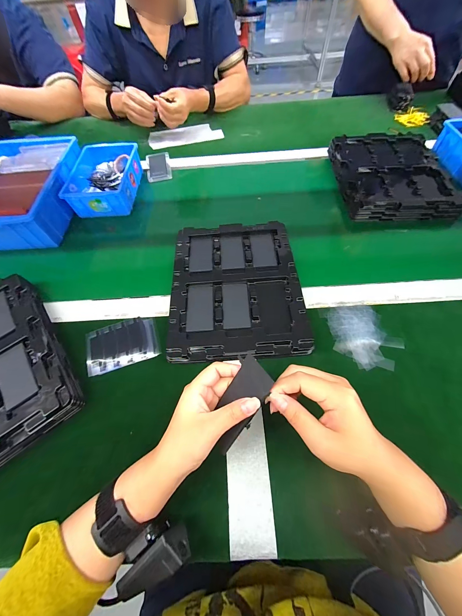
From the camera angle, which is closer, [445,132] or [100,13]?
[445,132]

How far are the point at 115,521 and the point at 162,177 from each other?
2.127ft

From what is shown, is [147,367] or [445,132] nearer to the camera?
[147,367]

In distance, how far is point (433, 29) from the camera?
0.64 meters

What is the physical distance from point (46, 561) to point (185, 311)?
0.29 meters

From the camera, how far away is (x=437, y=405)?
1.024ft

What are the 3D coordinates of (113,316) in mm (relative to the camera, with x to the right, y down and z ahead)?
(-204, 14, 403)

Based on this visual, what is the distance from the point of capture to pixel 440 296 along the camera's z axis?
0.39 meters

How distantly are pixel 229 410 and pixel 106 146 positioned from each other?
2.293 feet

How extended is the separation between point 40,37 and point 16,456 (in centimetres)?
116.7

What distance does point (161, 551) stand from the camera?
0.21m

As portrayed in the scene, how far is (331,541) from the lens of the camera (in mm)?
240

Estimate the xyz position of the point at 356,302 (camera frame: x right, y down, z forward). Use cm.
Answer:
(21.3, -0.9, 39.6)

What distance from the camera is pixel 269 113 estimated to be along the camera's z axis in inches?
29.56

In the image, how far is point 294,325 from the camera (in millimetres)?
352

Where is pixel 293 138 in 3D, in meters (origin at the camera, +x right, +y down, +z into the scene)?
(0.182, -0.495, 0.677)

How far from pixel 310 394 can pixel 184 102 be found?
0.78 m

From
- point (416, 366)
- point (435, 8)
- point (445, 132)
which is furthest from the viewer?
point (435, 8)

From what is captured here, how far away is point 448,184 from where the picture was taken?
0.49 m

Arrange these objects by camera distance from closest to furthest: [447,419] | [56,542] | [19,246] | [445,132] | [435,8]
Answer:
[56,542] < [447,419] < [19,246] < [445,132] < [435,8]

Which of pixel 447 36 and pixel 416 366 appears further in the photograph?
pixel 447 36

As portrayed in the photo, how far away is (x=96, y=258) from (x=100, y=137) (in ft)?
1.38

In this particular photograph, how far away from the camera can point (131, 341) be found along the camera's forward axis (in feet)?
1.25
